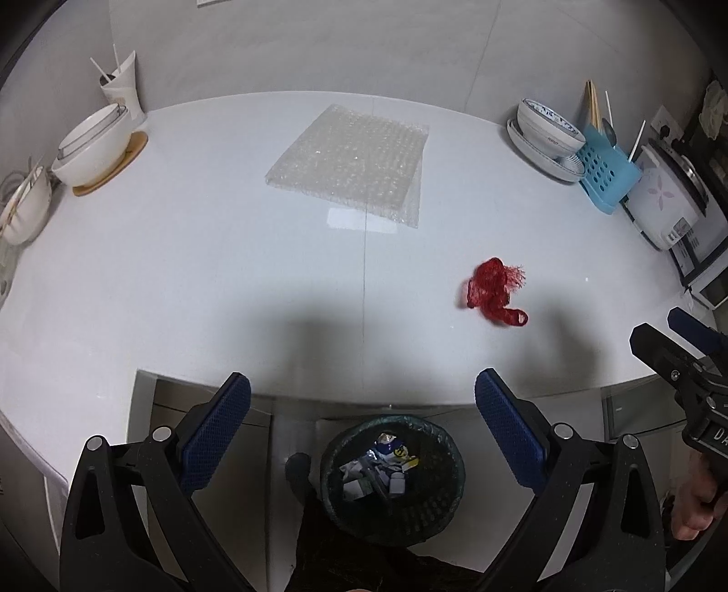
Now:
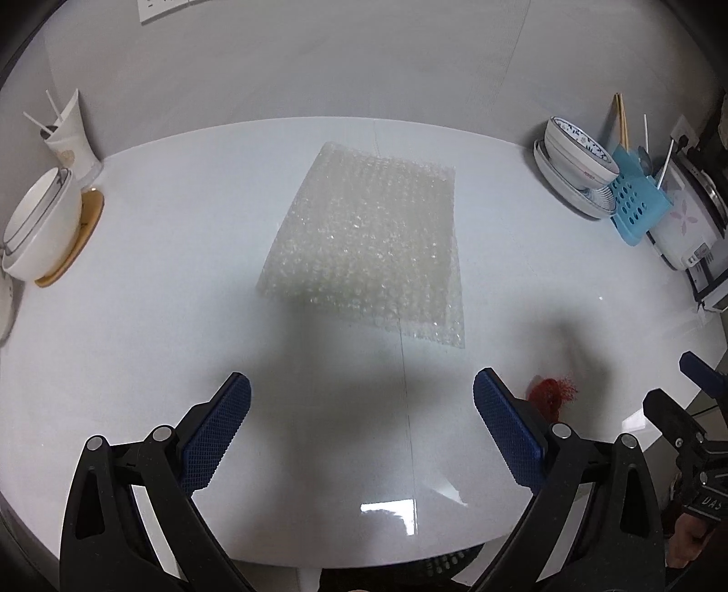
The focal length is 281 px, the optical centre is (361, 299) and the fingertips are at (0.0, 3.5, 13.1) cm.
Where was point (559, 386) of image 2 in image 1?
[506, 269]
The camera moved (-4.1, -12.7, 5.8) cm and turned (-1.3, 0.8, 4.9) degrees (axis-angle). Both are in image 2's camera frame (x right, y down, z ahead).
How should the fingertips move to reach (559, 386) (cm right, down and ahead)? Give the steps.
In image 1: (506, 269)
Lens distortion: too large to triangulate
Estimated depth ≈ 20.1 cm
Right of the camera ≈ 18.2 cm
Down from the camera ≈ 8.0 cm
From the fingertips = (right, down, depth) - fingertips = (18.2, 8.0, 20.1) - (0.0, 3.5, 13.1) = (18.2, 4.5, 7.0) cm
Is that point where the fingertips would close? no
